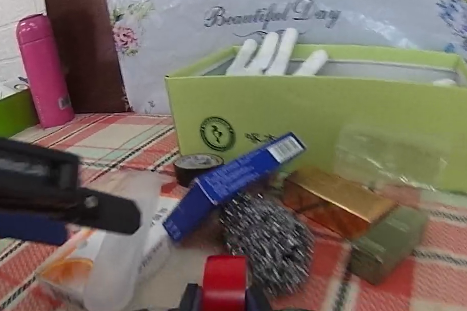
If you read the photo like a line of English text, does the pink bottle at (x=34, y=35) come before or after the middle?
before
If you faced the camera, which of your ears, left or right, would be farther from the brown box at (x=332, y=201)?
right
